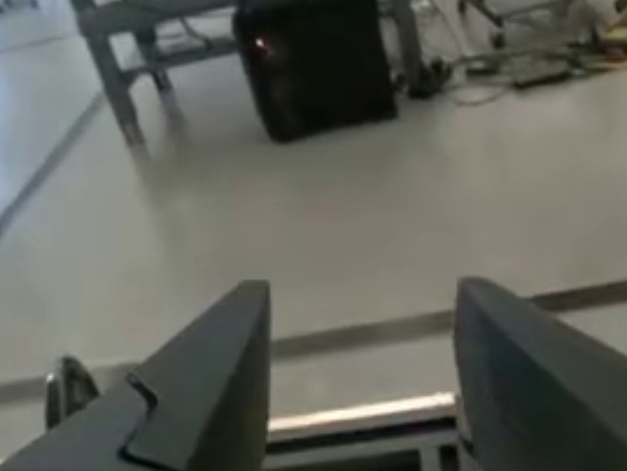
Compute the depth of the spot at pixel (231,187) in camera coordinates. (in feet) 8.2
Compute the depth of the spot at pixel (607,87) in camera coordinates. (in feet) 8.0
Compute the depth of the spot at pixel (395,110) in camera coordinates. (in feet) 8.7
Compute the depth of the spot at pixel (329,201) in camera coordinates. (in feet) 7.4
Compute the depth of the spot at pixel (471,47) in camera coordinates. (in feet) 9.5
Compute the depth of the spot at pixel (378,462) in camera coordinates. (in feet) 0.9
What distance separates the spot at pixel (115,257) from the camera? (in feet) 7.5
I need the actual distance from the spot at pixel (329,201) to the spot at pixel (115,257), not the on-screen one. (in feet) 2.2
